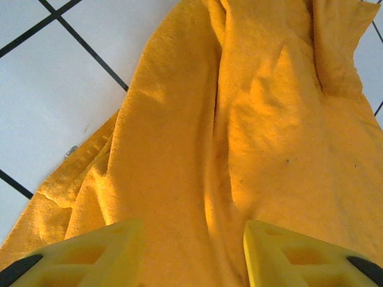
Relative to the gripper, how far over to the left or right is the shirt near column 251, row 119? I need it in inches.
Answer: 1.9 in to the right
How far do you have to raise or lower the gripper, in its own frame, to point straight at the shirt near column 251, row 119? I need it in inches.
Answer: 0.1 in up
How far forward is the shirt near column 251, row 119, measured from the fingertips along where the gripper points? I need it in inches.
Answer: 4.7 in
